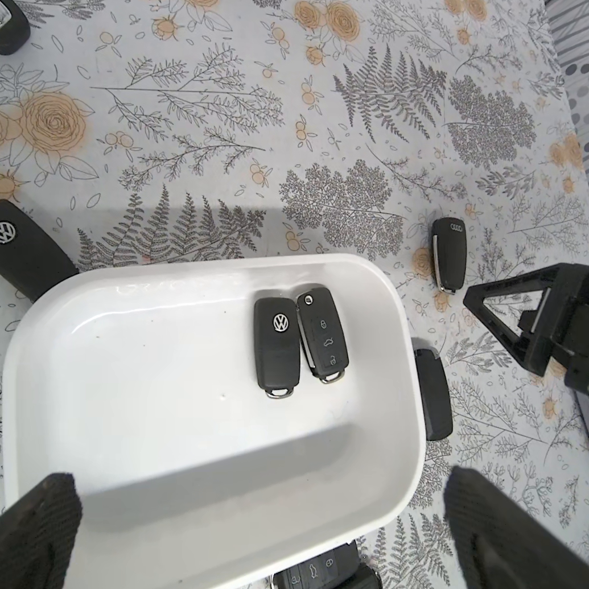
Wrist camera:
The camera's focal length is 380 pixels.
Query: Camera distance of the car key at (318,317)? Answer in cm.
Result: 30.1
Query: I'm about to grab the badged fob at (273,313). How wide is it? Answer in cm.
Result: 3.3
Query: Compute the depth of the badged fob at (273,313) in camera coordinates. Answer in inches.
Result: 11.2
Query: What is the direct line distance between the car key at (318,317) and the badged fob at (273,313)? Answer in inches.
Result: 1.6
